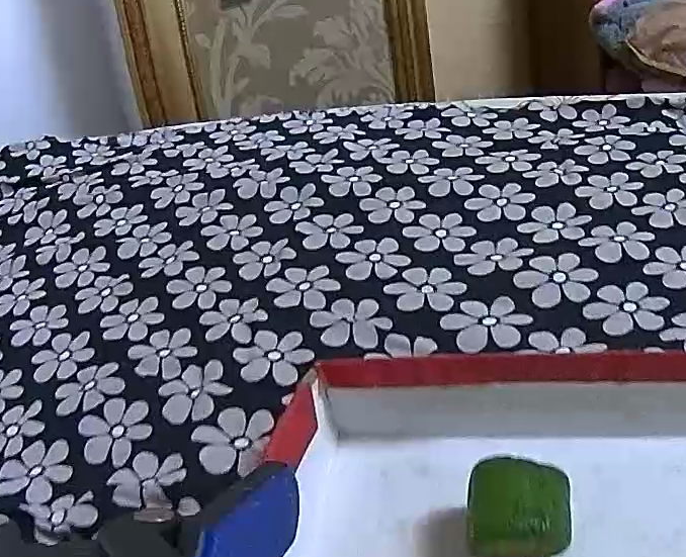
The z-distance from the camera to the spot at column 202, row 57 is 89.4 centimeters.
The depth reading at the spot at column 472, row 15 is 110.0 centimeters.
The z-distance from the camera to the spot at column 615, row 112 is 49.7 centimeters.
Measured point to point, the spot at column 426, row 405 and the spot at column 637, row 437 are 7.5 centimeters apart.
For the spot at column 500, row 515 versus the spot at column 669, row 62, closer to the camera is the spot at column 500, row 515.
